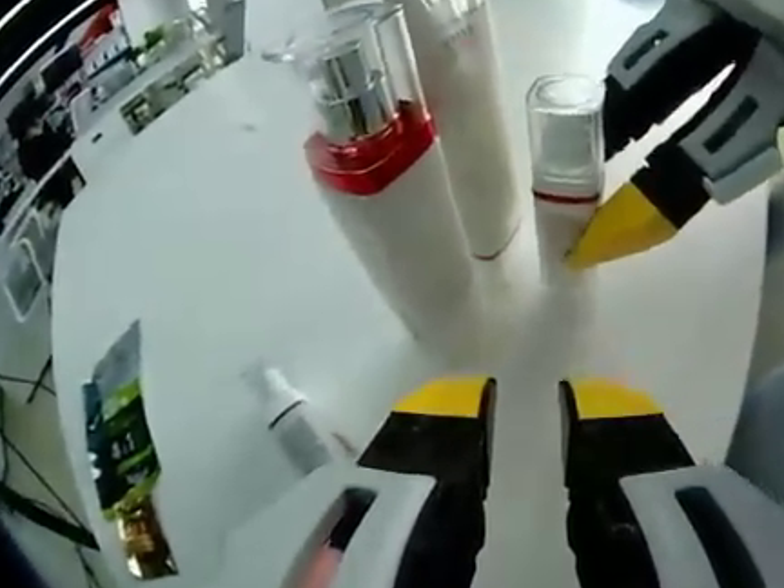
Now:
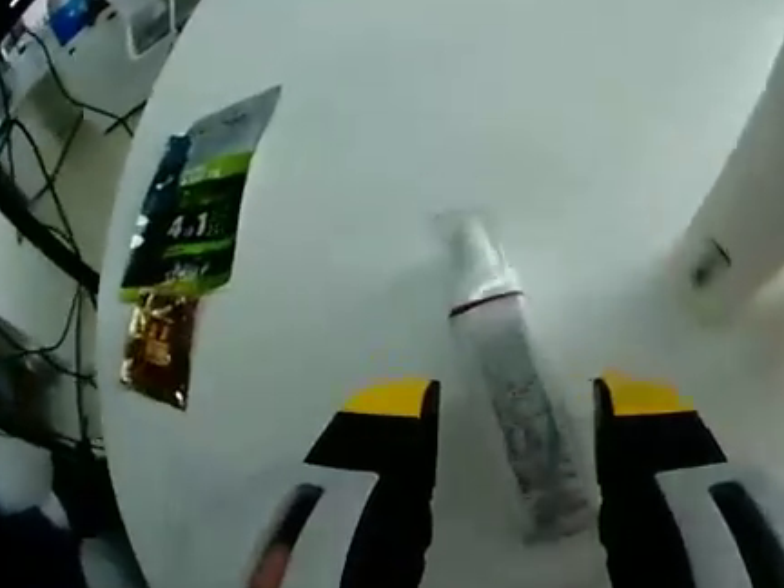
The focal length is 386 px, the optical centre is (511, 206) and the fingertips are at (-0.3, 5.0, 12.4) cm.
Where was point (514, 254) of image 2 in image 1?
[304, 376]
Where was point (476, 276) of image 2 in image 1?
[276, 401]
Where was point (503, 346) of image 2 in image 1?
[298, 437]
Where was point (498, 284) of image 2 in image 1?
[288, 400]
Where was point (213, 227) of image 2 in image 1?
[138, 441]
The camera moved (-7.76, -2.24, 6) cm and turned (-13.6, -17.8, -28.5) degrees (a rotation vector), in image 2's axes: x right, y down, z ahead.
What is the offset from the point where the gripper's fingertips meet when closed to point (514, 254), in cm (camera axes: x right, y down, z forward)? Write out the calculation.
Match in image 1: (304, 376)
Lens distortion: too large to triangulate
Depth ≈ 16.4 cm
Right of the camera = (x - centre x) * depth / focal length = (514 - 511) * 16.4 / 386 = 0.1 cm
Down from the camera = (y - centre y) * depth / focal length = (254 - 206) * 16.4 / 386 = 2.0 cm
Offset = (right, down, depth) - fingertips = (0.1, 2.0, 16.4) - (-0.3, 5.0, 12.4) = (0.4, -3.0, 4.0) cm
Is that point where the fingertips would close? no
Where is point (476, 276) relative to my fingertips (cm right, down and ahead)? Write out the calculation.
Match in image 1: (276, 401)
Lens distortion: too large to triangulate
Depth ≈ 13.2 cm
Right of the camera = (x - centre x) * depth / focal length = (476 - 511) * 13.2 / 386 = -1.2 cm
Down from the camera = (y - centre y) * depth / focal length = (276 - 206) * 13.2 / 386 = 2.4 cm
Offset = (right, down, depth) - fingertips = (-1.2, 2.4, 13.2) - (-0.3, 5.0, 12.4) = (-0.9, -2.6, 0.8) cm
Is that point where the fingertips would close? no
